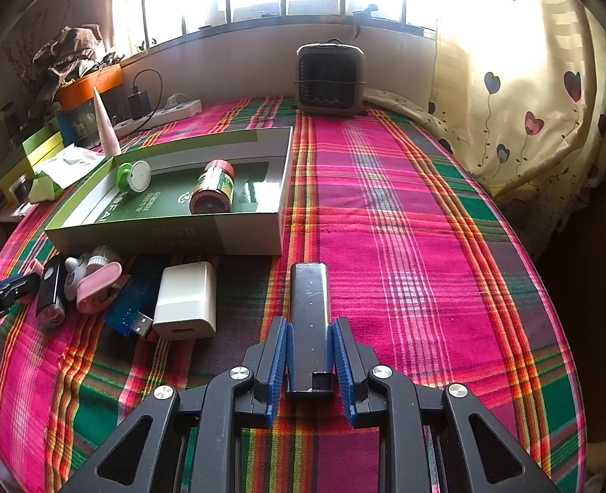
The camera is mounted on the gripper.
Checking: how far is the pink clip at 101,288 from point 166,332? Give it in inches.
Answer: 2.3 inches
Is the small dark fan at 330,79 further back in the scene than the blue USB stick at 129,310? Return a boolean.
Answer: true
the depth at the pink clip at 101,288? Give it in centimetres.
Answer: 11.9 centimetres
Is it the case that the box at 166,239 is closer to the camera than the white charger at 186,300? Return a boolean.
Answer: false
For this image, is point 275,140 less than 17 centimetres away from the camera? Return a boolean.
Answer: false
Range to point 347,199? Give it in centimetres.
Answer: 20.8 centimetres
